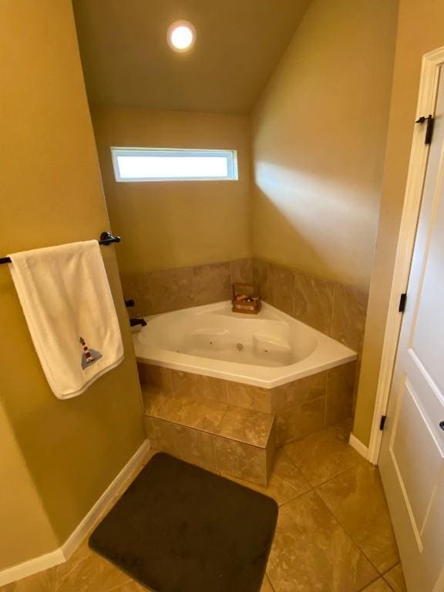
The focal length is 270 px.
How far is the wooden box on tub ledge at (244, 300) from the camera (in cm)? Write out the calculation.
Edge pixels: (245, 283), (246, 314)
Physical span ≈ 30.8 cm
Span in the image = √((246 − 245)² + (314 − 283)²) = 31 px
Depth = focal length × physical span / span in the image = 270 × 30.8 / 31 = 268.3 cm
